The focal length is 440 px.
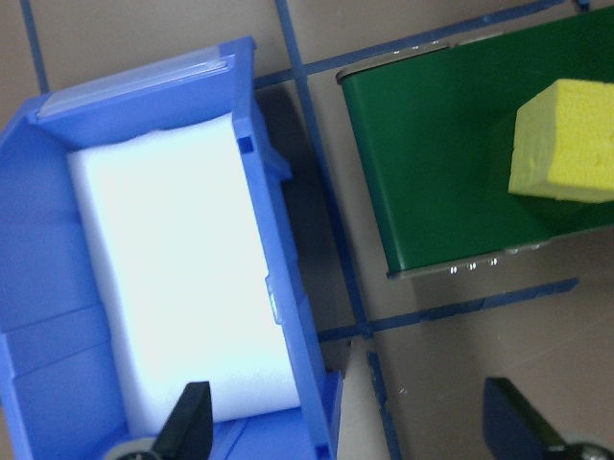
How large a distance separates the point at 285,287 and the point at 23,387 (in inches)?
7.39

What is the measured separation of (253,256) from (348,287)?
3.50 inches

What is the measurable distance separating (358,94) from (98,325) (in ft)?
0.915

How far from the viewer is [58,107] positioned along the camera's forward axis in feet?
1.115

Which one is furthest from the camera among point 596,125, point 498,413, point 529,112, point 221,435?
point 221,435

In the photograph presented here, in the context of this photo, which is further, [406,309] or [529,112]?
[406,309]

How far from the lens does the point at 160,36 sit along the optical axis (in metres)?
0.407

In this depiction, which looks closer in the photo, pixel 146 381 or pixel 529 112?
pixel 529 112

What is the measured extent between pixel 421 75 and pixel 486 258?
0.447 feet

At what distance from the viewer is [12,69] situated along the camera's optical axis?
1.397 ft

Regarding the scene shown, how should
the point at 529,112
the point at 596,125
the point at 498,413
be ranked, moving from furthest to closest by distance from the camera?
the point at 529,112 > the point at 596,125 > the point at 498,413

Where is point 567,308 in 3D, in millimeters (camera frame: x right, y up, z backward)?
(214, -65, -369)

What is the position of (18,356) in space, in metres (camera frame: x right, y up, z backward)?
(-0.192, -0.084, -0.291)

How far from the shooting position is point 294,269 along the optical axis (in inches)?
11.79

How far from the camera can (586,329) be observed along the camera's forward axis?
1.207ft

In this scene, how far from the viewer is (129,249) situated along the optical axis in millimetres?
376

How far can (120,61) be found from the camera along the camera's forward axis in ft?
1.353

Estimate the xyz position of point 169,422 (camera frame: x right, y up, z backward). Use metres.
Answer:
(-0.037, -0.051, -0.117)

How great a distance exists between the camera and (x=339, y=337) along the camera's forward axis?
393 millimetres

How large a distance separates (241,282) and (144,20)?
259mm

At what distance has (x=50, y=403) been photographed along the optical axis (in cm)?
30.6

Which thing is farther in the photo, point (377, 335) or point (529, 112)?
point (377, 335)

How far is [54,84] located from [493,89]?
1.279ft
